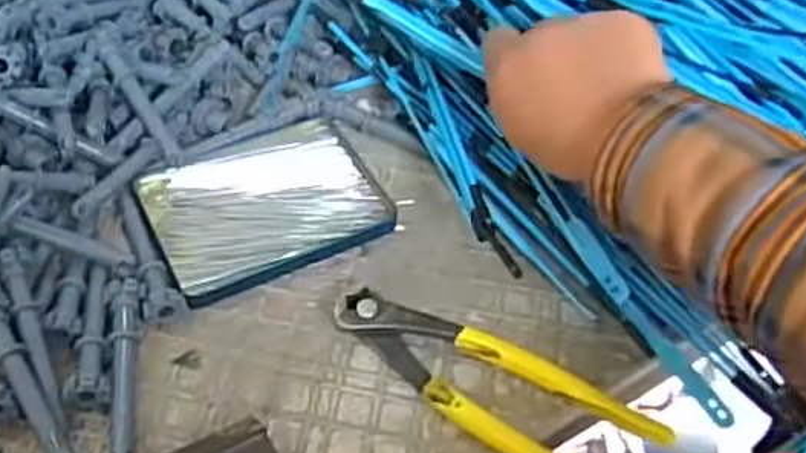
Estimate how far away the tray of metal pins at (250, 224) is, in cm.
50.6
